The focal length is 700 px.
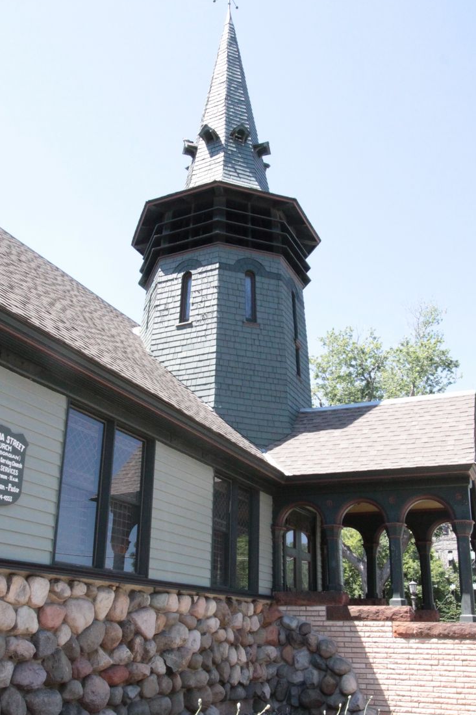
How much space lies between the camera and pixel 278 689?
35.0 ft

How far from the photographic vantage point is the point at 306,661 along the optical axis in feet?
35.6

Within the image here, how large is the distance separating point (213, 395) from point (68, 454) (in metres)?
6.91

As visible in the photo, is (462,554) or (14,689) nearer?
(14,689)

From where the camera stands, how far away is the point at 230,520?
36.7ft

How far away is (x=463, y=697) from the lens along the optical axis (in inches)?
384

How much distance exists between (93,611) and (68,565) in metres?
0.56

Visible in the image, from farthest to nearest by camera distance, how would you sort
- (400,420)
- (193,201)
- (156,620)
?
1. (193,201)
2. (400,420)
3. (156,620)

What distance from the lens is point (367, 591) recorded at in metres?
16.3

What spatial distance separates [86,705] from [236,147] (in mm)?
14637

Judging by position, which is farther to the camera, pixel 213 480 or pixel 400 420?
pixel 400 420

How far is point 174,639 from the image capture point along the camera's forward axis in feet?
27.7

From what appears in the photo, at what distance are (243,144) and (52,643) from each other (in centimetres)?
1476

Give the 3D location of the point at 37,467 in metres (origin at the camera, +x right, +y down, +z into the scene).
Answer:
(-2.02, 1.11, 7.01)

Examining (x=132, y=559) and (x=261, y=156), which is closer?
(x=132, y=559)

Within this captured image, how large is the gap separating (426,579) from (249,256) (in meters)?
8.22

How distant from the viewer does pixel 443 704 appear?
9.86 meters

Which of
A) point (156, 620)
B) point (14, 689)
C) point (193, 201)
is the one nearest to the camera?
point (14, 689)

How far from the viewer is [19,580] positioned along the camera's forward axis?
6291mm

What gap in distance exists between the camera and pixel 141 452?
356 inches

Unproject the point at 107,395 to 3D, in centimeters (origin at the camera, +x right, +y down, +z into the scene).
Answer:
(-153, 45, 823)

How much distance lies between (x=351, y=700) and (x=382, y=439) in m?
4.54

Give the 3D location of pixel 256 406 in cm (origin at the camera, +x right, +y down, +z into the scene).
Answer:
(39, 103, 1459)
